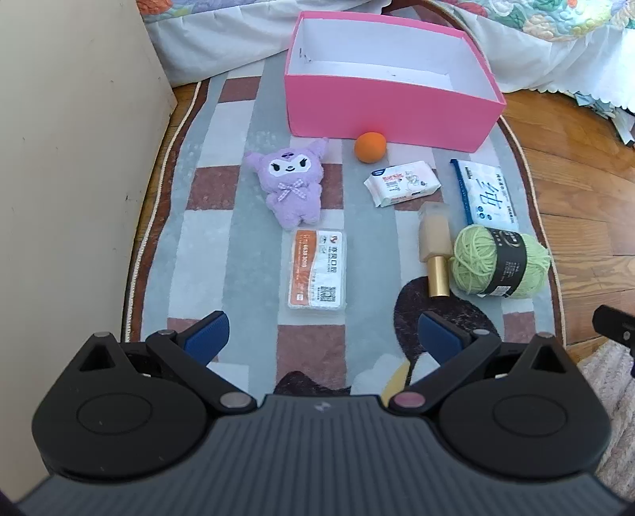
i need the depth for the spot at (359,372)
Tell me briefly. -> Looks like 29.3 centimetres.
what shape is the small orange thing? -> round, like a ball
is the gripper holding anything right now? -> no, it's empty
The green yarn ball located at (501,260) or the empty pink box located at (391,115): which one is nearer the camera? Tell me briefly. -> That would be the green yarn ball.
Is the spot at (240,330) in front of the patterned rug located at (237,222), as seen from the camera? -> Yes
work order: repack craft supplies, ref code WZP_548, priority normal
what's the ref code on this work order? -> WZP_548
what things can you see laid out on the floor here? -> there's an open box, a plush toy, a small orange ball-like item, a couple of soft packets, a clear case with a label, a bottle with a gold part and a skein of yarn on a rug.
